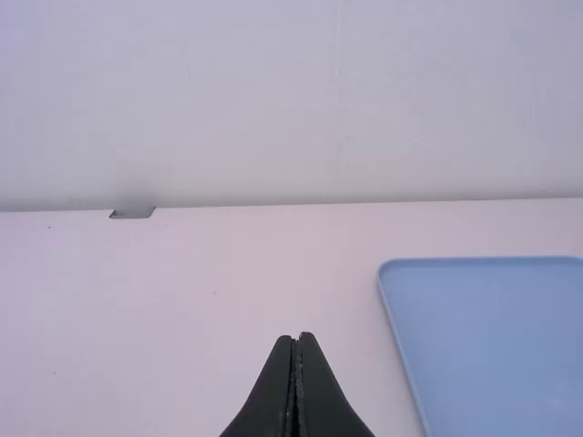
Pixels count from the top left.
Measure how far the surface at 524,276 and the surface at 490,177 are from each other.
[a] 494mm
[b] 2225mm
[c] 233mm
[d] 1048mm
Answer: [c] 233mm
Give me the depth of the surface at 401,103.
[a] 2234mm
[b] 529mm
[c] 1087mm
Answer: [b] 529mm
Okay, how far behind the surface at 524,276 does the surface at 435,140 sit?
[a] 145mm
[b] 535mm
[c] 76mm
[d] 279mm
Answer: [a] 145mm
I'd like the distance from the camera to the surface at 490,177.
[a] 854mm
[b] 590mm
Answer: [b] 590mm
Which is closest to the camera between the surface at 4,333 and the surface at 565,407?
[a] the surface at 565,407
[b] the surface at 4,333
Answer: [a] the surface at 565,407
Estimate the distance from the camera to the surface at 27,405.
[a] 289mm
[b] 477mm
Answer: [a] 289mm
